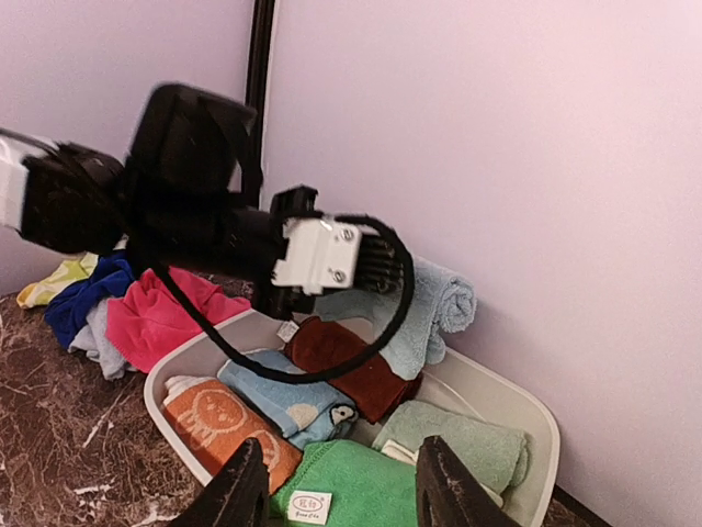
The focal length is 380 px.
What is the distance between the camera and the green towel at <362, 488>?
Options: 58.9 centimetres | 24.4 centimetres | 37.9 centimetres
24.4 centimetres
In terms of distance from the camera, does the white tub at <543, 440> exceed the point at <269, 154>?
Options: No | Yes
No
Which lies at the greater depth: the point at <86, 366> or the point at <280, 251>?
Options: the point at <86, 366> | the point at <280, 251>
the point at <86, 366>
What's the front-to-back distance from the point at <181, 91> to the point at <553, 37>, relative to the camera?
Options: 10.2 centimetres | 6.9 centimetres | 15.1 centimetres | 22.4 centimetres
6.9 centimetres
